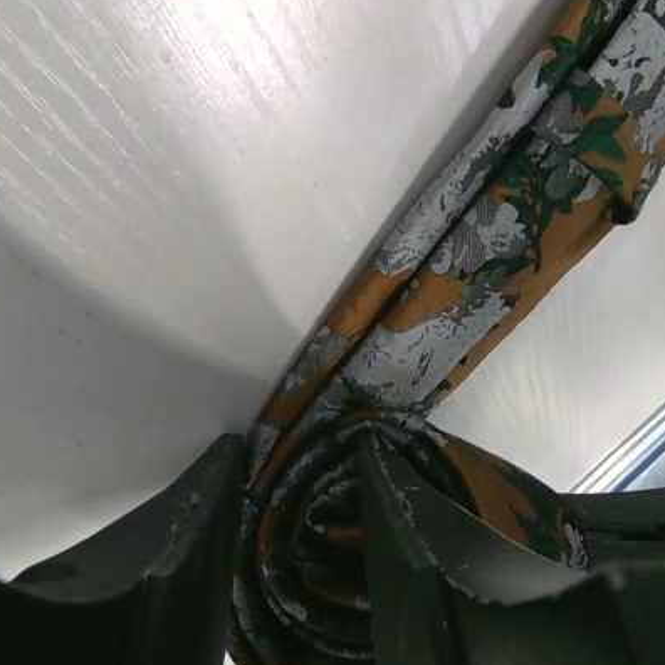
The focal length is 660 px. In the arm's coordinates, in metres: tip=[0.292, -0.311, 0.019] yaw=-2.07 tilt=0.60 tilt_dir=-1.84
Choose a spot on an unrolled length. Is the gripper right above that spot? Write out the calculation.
Unrolled length: at (519, 183)
Going straight down, the gripper lands at: (290, 439)
Offset right in the picture ≈ 0.057 m
Offset up in the picture ≈ 0.048 m
Picture right, in the arm's axes = (cos(yaw), sin(yaw)) = (cos(-2.07), sin(-2.07)) = (-0.479, -0.878)
Picture up, in the arm's axes = (-sin(yaw), cos(yaw)) = (0.878, -0.479)
Move = offset right · picture right + offset up · picture up = 0.057 · (-0.479, -0.878) + 0.048 · (0.878, -0.479) = (0.015, -0.073) m
New position = tip + move = (0.292, -0.311) + (0.015, -0.073) = (0.307, -0.384) m
Length of the move = √(0.015² + (-0.073)²) = 0.075 m
Lined up (within 0.02 m)? 0.075 ≥ 0.02, so no
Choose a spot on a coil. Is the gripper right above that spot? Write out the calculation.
Coil: at (309, 586)
Going straight down, the gripper lands at: (290, 439)
Offset right in the picture ≈ -0.008 m, after correcting for the viewing angle (in raw pixels, the point is right of the landing spot)
Offset up in the picture ≈ -0.026 m
Picture right, in the arm's axes = (cos(yaw), sin(yaw)) = (cos(-2.07), sin(-2.07)) = (-0.479, -0.878)
Picture up, in the arm's axes = (-sin(yaw), cos(yaw)) = (0.878, -0.479)
Move = offset right · picture right + offset up · picture up = -0.008 · (-0.479, -0.878) + (-0.026) · (0.878, -0.479) = (-0.019, 0.019) m
New position = tip + move = (0.292, -0.311) + (-0.019, 0.019) = (0.273, -0.292) m
Length of the move = √((-0.019)² + 0.019²) = 0.027 m
Lined up (within 0.02 m)? 0.027 ≥ 0.02, so no
